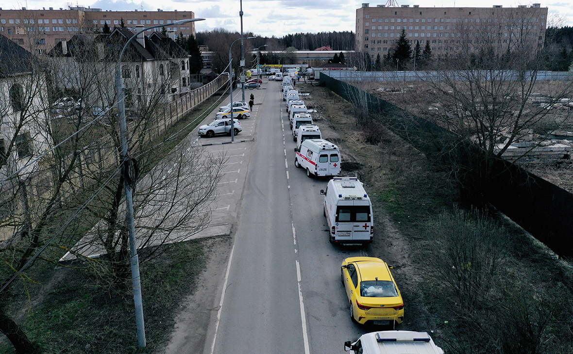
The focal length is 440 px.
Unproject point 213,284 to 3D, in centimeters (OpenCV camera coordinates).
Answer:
(-241, 356, 1459)

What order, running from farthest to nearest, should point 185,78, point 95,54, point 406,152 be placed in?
point 185,78 → point 406,152 → point 95,54

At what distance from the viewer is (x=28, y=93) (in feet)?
44.1

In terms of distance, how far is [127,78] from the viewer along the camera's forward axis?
16.6 meters

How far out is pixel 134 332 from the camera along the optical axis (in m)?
11.9

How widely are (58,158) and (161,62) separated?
6.70m

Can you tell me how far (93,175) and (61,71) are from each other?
4.17 meters

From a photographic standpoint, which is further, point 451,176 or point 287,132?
point 287,132

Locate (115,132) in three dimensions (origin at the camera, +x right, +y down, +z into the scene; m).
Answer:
(-4.46, -1.16, 11.58)

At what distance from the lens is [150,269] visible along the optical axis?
15.1 m

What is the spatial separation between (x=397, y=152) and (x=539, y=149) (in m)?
9.39

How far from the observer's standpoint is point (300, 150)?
1097 inches

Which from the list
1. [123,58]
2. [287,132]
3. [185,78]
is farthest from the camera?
[185,78]

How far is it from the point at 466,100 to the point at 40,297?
1769 centimetres

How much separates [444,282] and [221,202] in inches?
467

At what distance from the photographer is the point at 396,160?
28.9 metres

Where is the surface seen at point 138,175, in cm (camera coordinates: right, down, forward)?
(-407, -5, 1215)

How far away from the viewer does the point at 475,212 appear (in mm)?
19391

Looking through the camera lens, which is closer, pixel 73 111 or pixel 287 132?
pixel 73 111

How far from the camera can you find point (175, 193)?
1327 cm

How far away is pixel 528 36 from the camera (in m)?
19.3

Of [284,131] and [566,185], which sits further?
[284,131]

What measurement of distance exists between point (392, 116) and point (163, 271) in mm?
24803
